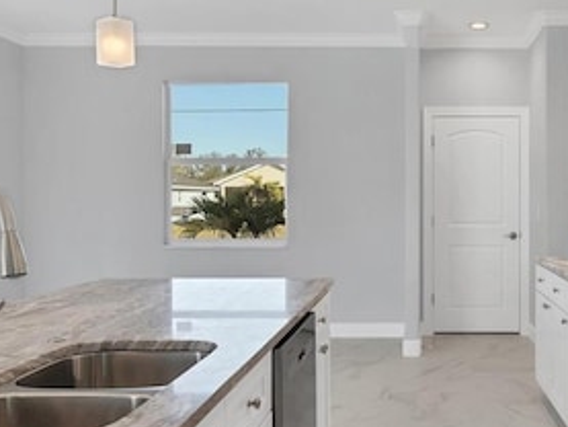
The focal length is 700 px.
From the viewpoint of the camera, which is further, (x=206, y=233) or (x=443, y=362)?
(x=206, y=233)

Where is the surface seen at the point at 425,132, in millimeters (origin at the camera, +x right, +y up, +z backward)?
(1293, 741, -6282)

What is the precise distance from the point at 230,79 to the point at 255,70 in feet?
0.78

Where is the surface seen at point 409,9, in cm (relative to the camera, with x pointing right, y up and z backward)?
(97, 159, -536)

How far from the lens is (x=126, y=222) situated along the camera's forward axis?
6777mm

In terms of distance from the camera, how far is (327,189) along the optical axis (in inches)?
250

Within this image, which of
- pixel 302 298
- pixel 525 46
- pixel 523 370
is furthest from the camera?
pixel 525 46

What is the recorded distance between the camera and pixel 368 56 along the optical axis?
6276 millimetres

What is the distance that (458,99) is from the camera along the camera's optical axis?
6206 mm

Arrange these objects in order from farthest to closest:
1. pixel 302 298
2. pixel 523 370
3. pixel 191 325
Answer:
pixel 523 370, pixel 302 298, pixel 191 325

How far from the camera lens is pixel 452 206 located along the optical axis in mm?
6248

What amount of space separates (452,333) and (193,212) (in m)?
2.63

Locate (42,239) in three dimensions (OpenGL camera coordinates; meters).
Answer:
(-2.11, -0.23, -6.92)

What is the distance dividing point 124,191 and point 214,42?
1.58m

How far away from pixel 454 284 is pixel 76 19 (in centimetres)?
394

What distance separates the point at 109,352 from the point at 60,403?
42cm

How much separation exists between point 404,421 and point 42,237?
4218 millimetres

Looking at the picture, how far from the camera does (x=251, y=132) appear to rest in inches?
261

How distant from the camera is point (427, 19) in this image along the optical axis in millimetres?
5599

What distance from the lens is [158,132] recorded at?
6686mm

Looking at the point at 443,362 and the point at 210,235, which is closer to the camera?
the point at 443,362

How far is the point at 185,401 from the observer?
4.31ft
